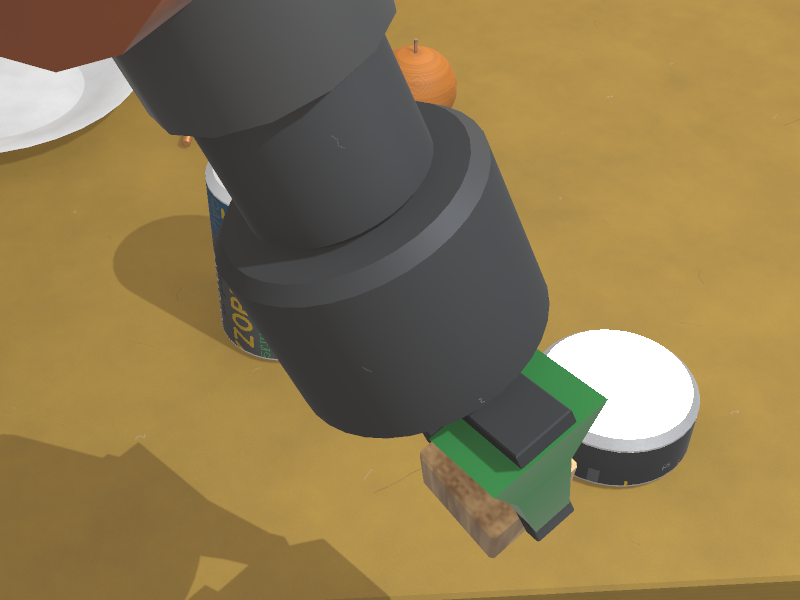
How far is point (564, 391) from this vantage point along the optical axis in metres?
0.321

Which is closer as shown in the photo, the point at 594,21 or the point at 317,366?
the point at 317,366

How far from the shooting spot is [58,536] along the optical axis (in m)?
0.536

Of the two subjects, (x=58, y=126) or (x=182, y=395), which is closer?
(x=182, y=395)

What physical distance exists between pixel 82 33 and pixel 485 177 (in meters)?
0.114

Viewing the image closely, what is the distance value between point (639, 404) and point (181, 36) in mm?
377

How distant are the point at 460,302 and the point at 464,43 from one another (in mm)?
634

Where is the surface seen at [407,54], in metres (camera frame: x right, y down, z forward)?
(0.005, -0.168, 0.770)

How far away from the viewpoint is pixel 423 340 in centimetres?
29.3

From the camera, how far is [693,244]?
0.710 meters

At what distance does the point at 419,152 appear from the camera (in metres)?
0.288

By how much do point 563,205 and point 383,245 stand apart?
1.545ft

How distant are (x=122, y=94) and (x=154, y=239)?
0.141 m

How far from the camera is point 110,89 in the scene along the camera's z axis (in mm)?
805

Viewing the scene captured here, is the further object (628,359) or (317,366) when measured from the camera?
(628,359)

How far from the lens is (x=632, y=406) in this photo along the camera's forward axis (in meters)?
0.559

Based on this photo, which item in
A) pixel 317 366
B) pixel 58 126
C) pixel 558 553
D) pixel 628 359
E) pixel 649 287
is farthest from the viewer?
pixel 58 126

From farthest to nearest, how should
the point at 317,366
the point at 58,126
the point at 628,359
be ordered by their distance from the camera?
the point at 58,126 > the point at 628,359 > the point at 317,366

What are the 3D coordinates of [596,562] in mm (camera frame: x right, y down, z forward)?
(93, 124, 532)

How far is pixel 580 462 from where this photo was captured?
0.556 meters

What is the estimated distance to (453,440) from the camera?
0.323 m

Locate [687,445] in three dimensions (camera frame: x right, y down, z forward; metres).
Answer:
(0.146, 0.074, 0.571)

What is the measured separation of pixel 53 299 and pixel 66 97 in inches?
8.50
